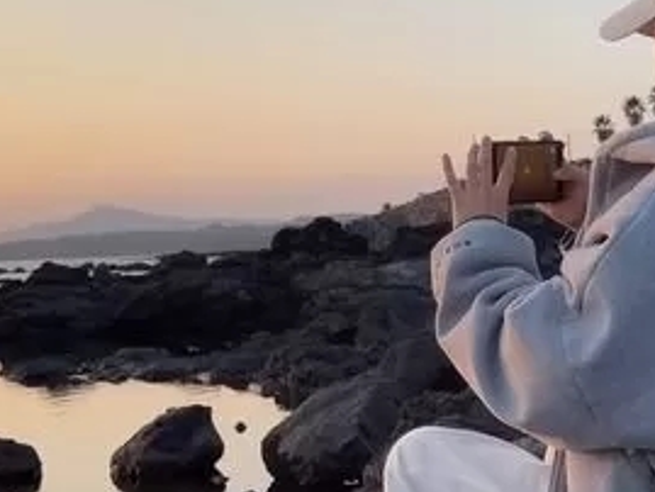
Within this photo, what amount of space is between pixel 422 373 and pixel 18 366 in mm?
14448

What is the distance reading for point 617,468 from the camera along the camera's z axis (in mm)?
2706

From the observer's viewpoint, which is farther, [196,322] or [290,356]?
[196,322]

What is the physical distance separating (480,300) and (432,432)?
536mm

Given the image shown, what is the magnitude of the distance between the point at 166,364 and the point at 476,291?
71.5ft

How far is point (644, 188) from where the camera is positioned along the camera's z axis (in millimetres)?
2630

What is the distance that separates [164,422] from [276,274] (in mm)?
23220

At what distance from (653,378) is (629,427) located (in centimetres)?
9

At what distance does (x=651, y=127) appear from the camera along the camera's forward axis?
2670mm

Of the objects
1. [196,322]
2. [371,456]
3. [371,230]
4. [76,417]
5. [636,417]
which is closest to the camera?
[636,417]

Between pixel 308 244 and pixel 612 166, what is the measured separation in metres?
39.3

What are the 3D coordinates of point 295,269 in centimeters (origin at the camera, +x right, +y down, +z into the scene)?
(-74, 55, 3797)

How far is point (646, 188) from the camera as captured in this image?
8.61 feet

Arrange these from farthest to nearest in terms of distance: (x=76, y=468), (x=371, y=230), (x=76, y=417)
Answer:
(x=371, y=230)
(x=76, y=417)
(x=76, y=468)

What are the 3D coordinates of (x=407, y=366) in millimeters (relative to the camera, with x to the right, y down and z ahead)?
(679, 1021, 13427)

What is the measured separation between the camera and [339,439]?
1159 cm

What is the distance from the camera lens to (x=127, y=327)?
31003 millimetres

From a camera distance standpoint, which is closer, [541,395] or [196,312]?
[541,395]

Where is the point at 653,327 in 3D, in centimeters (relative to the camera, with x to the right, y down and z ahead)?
(53, 13, 256)

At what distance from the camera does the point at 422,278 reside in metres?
29.6

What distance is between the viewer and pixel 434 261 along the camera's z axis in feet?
9.46

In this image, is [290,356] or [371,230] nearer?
[290,356]

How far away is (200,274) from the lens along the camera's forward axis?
34395mm
